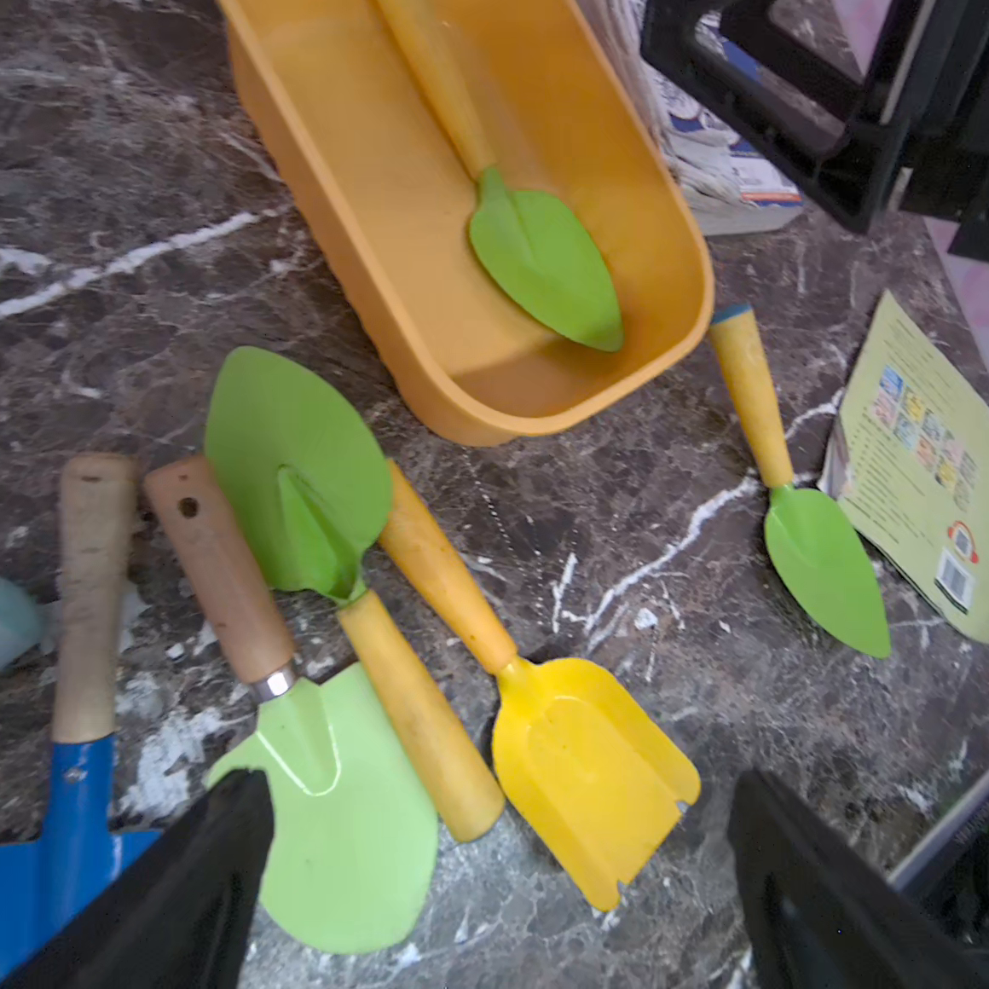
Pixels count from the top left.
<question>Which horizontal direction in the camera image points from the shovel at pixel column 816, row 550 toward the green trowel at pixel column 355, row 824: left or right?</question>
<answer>left</answer>
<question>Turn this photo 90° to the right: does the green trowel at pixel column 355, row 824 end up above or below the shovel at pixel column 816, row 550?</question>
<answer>above</answer>
